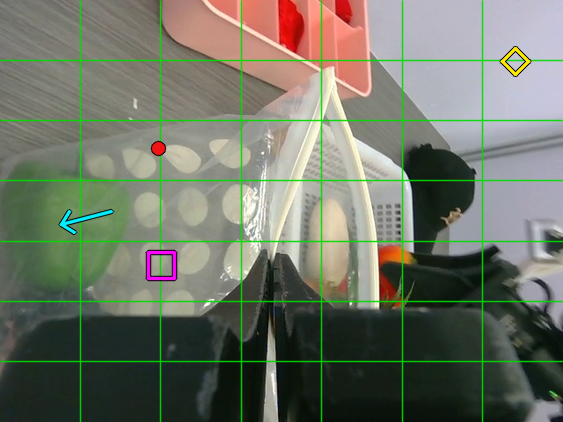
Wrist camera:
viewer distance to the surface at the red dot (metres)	0.356
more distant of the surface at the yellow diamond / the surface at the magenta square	surface at the yellow diamond
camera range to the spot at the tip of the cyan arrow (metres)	0.276
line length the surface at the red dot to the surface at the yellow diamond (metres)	0.723
